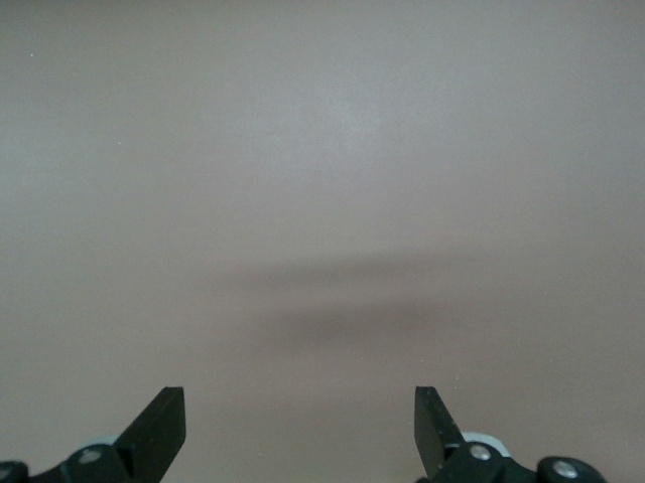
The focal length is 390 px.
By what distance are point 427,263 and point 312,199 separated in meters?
0.191

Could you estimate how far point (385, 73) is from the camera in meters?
0.527

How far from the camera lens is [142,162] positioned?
56.8 cm

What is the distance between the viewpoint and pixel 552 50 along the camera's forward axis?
509mm

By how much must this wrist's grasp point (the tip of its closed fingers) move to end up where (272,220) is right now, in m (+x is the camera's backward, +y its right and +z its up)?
(-0.408, -0.067, 0.099)

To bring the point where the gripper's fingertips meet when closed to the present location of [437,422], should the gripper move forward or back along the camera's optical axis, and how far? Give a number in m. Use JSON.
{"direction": "back", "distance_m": 0.044}

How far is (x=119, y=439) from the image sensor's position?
0.114 m

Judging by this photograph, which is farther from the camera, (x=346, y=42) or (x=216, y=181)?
(x=216, y=181)

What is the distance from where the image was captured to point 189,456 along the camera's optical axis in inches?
25.53

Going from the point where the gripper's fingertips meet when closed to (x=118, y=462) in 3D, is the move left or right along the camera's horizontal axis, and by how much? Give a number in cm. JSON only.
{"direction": "left", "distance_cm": 4.5}

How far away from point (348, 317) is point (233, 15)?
45.5cm

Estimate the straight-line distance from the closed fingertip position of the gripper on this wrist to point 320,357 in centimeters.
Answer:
45.4

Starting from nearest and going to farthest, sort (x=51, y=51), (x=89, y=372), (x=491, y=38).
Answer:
(x=491, y=38) < (x=51, y=51) < (x=89, y=372)

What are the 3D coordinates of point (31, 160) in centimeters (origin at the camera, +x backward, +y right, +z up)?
(-57.7, -43.8, 12.8)

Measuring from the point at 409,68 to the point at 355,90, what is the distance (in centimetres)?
7.8

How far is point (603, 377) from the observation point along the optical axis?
58.2cm

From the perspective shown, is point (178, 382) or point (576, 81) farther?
point (178, 382)

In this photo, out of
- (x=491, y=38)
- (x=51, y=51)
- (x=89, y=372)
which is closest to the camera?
(x=491, y=38)

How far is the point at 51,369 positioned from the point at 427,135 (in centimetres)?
69.7

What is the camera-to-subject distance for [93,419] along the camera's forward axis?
25.49 inches

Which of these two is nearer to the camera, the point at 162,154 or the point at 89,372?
the point at 162,154

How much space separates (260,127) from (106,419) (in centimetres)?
54.2

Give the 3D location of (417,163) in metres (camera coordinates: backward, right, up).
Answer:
(-0.545, 0.129, 0.115)

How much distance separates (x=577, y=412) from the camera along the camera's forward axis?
594mm

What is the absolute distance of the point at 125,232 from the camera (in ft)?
1.930

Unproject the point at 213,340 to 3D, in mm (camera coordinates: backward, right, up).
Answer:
(-610, -176, -149)

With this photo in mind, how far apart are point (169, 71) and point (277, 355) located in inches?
17.49
